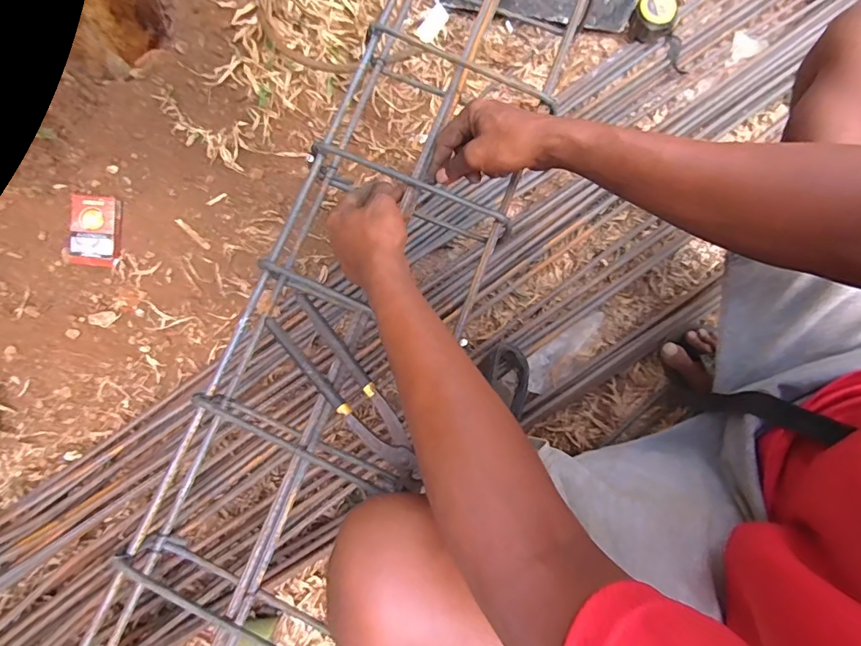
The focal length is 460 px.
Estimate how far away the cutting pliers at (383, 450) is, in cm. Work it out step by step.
Edge pixels: (273, 318), (391, 466)
True size across the view: about 18.5 cm
Size in the image = sqrt((391 - 273)^2 + (466 - 318)^2) = 189 px
Depth = focal length * true size / size in the image = 460 * 18.5 / 189 = 45.0 cm
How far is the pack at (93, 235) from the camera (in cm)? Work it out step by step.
Edge pixels: (93, 195), (93, 266)
True size across the view: about 9.9 cm
Size in the image = 266 - 195 = 71 px
Depth = focal length * true size / size in the image = 460 * 9.9 / 71 = 64.1 cm
